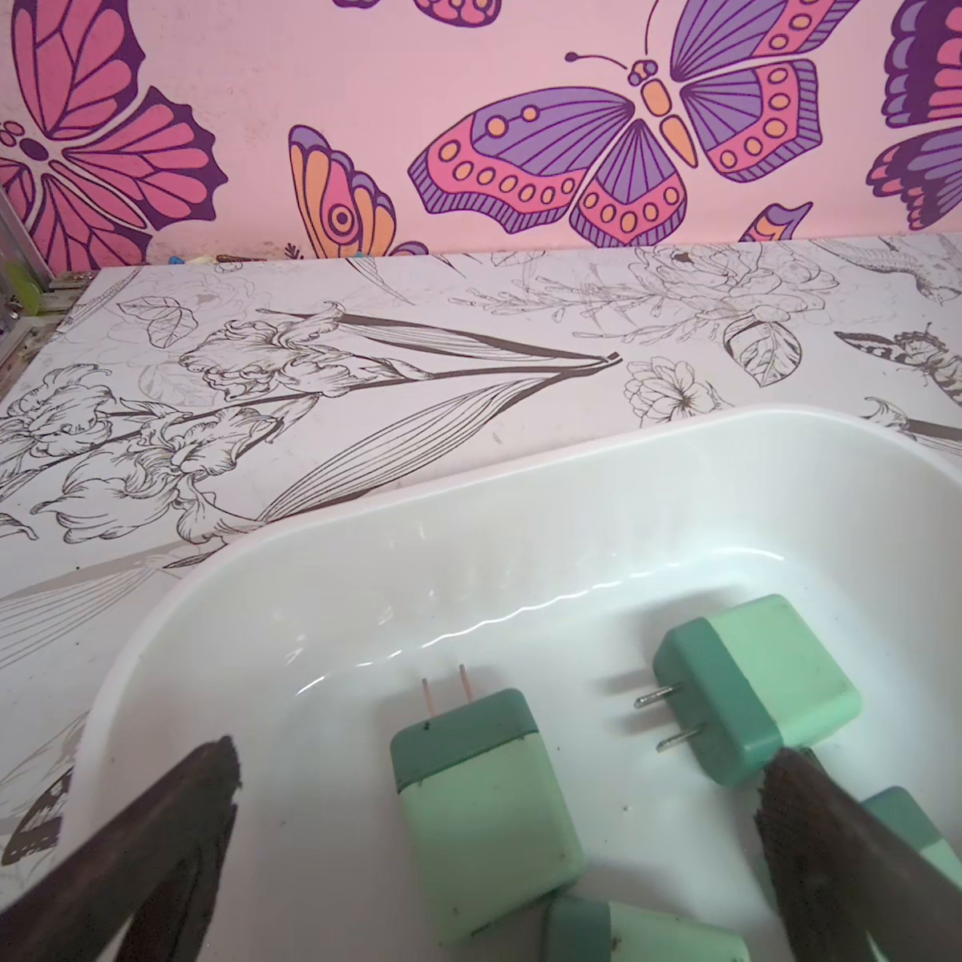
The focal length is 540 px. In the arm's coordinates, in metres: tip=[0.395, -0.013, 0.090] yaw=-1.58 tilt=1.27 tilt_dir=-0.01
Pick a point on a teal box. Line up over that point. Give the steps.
Teal box: pixel (479, 796)
Going straight down, the gripper lands at: (498, 860)
Gap right in the image: about -0.005 m
Gap up in the image: about 0.013 m
Image right, in the arm's axes = (cos(yaw), sin(yaw)) = (cos(-1.58), sin(-1.58)) = (-0.009, -1.000)
Image up, in the arm's axes = (-sin(yaw), cos(yaw)) = (1.000, -0.009)
Move = gap right * image right + gap up * image up = -0.005 * (-0.009, -1.000) + 0.013 * (1.000, -0.009) = (0.013, 0.005) m
New position = tip + move = (0.395, -0.013) + (0.013, 0.005) = (0.408, -0.008) m
Distance to move = sqrt(0.013^2 + 0.005^2) = 0.014 m
Lined up before the move (within 0.02 m)? 0.014 < 0.02, so yes
